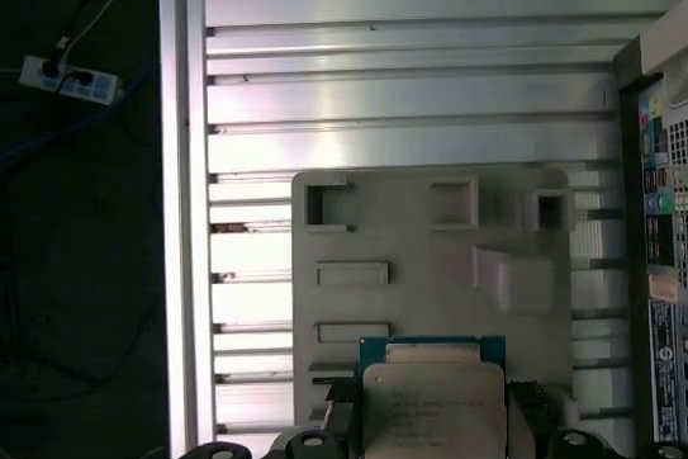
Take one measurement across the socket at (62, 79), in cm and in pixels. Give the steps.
Real size ≈ 24.1 cm
Opposite edges: (21, 70), (117, 92)
Size in the image = √((117 - 21)² + (92 - 70)²) = 98 px
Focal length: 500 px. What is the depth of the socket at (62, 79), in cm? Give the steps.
Distance = focal length × real size / size in the image = 500 × 24.1 / 98 = 123.0 cm
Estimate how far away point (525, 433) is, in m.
0.123
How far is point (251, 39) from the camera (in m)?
0.403
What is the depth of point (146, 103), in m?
1.220
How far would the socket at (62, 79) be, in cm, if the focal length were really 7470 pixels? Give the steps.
Distance = focal length × real size / size in the image = 7470 × 24.1 / 98 = 1837.0 cm
